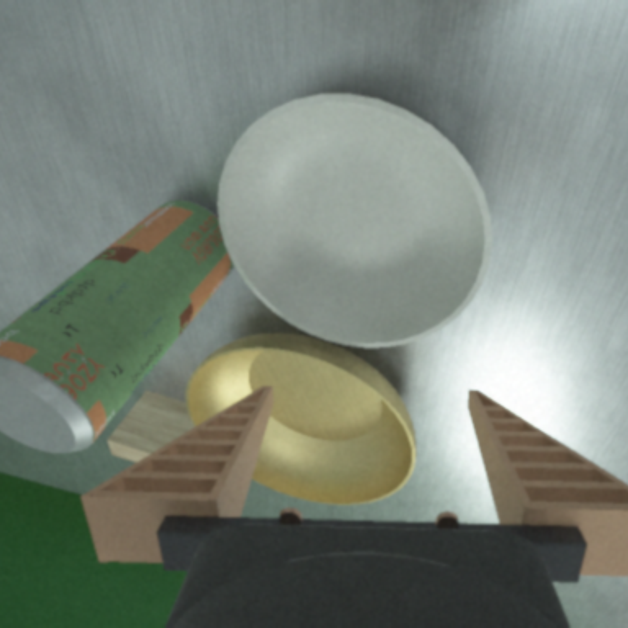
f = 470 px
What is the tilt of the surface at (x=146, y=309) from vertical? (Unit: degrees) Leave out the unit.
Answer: 0
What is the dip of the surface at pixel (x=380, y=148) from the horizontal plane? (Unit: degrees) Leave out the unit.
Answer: 21
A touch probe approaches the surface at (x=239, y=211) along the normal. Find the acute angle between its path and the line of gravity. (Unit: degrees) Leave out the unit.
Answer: 56
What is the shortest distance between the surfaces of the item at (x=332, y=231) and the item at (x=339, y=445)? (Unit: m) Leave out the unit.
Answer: 0.006
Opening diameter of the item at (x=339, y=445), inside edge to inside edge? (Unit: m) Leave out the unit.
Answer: 0.152
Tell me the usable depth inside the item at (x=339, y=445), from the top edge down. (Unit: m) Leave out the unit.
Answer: 0.036
